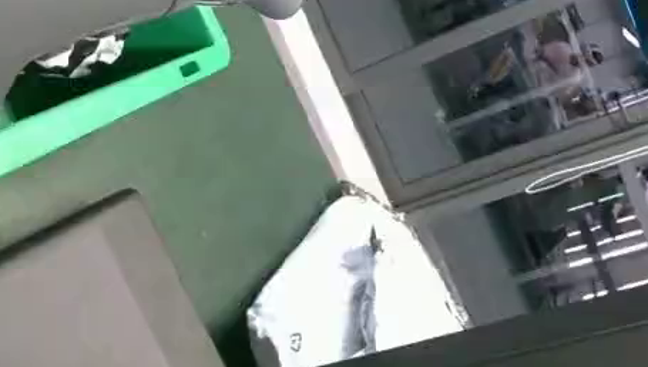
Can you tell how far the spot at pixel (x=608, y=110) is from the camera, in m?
2.55
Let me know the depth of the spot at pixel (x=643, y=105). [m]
2.48
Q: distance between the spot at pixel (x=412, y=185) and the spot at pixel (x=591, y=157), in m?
0.83
